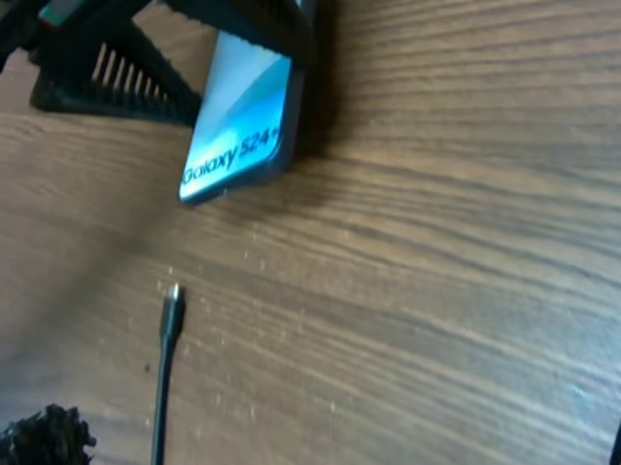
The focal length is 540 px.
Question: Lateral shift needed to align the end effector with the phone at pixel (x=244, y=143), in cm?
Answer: left 4.9

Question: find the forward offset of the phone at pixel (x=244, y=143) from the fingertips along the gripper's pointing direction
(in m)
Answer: 0.160

